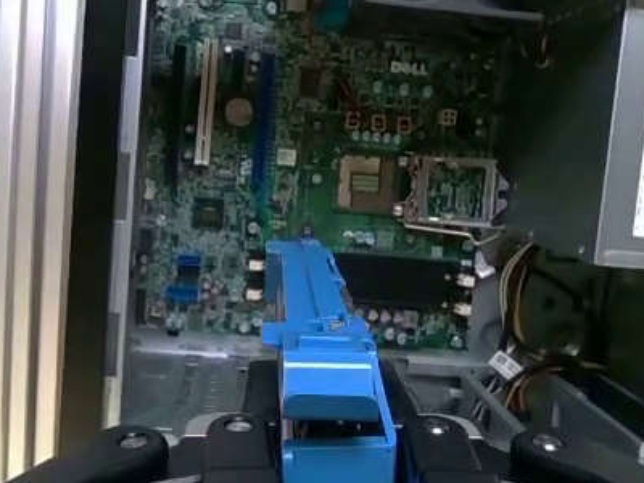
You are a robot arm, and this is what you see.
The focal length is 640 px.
Prompt: Report the point-to-point distance between the surface at x=174, y=396 and the surface at x=564, y=445. I need it in mm. Leave out the unit.
Response: 302

Prompt: Distance of the surface at x=372, y=4 from camera < 200 mm? Return a boolean.
Response: False

Prompt: I want to know how far the surface at x=488, y=351 is from the camera. I need it in mm. Leave out the unit.
Response: 498

Prompt: At what distance from the camera does the surface at x=488, y=248 appear (mm)? Leave out the unit.
Response: 481

Prompt: Which object has the greater depth, the surface at x=174, y=396 or the surface at x=564, y=445?
Response: surface at x=174, y=396

Prompt: please estimate depth for the surface at x=305, y=446
I need it in mm. Leave out the unit.
Response: 127

Prompt: At what distance from the camera does the surface at x=382, y=411 appear (mm)? Leave out the unit.
Response: 135

